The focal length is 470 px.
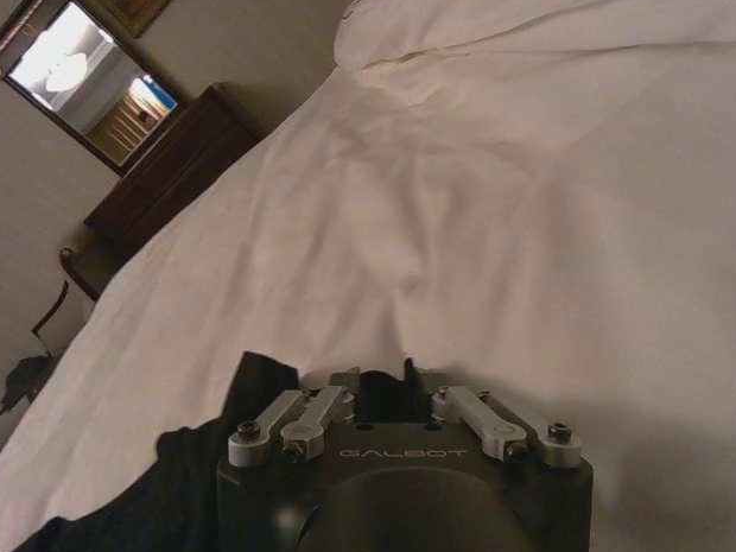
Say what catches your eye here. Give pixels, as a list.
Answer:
- T-shirt (170, 488)

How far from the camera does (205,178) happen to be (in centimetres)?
277.3

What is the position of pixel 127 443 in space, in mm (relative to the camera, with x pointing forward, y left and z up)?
(437, 229, -160)

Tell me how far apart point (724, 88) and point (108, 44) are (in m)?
3.349

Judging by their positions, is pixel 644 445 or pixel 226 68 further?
pixel 226 68

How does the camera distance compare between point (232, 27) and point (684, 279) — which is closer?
point (684, 279)

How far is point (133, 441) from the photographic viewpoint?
0.433 m

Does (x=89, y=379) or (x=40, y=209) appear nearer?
(x=89, y=379)

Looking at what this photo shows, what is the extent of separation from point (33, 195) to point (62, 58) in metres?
0.902

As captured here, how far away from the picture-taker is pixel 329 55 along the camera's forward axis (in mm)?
3048

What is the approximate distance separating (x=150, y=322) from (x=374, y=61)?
23.46 inches

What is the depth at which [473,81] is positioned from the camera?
1.455 feet

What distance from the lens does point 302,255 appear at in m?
0.428

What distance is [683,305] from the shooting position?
15.2 cm

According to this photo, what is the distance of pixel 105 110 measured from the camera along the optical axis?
289.3cm

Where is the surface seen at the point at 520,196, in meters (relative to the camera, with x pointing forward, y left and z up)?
(0.268, -0.088, 0.046)

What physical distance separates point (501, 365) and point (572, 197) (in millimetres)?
92

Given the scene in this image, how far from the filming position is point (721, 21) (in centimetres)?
20.2
